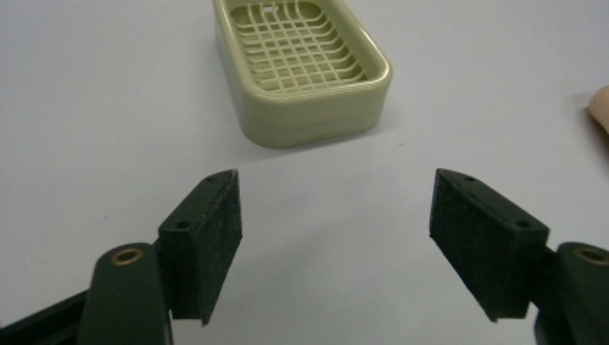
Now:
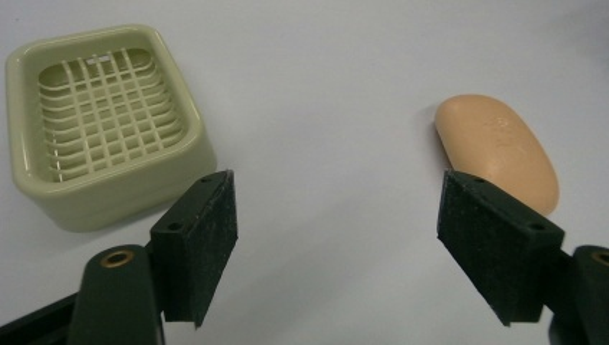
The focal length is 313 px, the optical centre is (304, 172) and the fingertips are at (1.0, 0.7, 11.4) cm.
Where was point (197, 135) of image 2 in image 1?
[388, 75]
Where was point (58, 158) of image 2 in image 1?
[257, 80]
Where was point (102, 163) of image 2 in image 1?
[293, 89]
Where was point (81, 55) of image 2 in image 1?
[262, 1]
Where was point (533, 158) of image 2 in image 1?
out of view
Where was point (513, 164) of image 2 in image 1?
out of view
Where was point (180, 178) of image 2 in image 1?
[362, 114]
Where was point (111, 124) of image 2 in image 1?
[294, 61]
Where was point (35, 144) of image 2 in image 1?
[246, 64]
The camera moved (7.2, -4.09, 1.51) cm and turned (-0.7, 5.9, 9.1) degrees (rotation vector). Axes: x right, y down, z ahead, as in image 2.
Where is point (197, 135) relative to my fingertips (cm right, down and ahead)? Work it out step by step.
Match in image 1: (388, 75)
Lens distortion: small
Corrected for the turn = (388, 75) rotated by (0.7, -5.9, -9.1) degrees = (338, 63)
Parallax in x = 338 - 197 = 141 px
Pixels from centre = 338 - 304 = 34 px
Depth = (focal length · move right - pixels from centre · move ahead) / parallax = (313 · 7.2 - 34 · 1.51) / 141 = (2253.6 - 51.34) / 141 = 2202.26 / 141 = 15.6 cm
Right of the camera = (x - centre x) · depth / focal length = (197 - 304) · 15.6 / 313 = -5.3 cm
Down from the camera = (y - centre y) · depth / focal length = (135 - 172) · 15.6 / 313 = -1.8 cm
From the fingertips = (right, down, depth) - fingertips = (-5.3, -1.8, 15.6) - (1.0, 0.7, 11.4) = (-6.3, -2.5, 4.2) cm
Is that point where the fingertips would close? no
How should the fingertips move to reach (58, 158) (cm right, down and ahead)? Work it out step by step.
Match in image 1: (257, 80)
Lens distortion: small
Corrected for the turn = (257, 80) rotated by (0.7, -5.9, -9.1) degrees = (208, 85)
Parallax in x = 208 - 58 = 150 px
Pixels from centre = 208 - 304 = -96 px
Depth = (focal length · move right - pixels from centre · move ahead) / parallax = (313 · 7.2 - (-96) · 1.51) / 150 = (2253.6 - (-144.96)) / 150 = 2398.56 / 150 = 16.0 cm
Right of the camera ≈ -12.8 cm
Down from the camera ≈ -0.7 cm
From the fingertips = (right, down, depth) - fingertips = (-12.8, -0.7, 16.0) - (1.0, 0.7, 11.4) = (-13.8, -1.4, 4.6) cm
Is that point where the fingertips would close? no
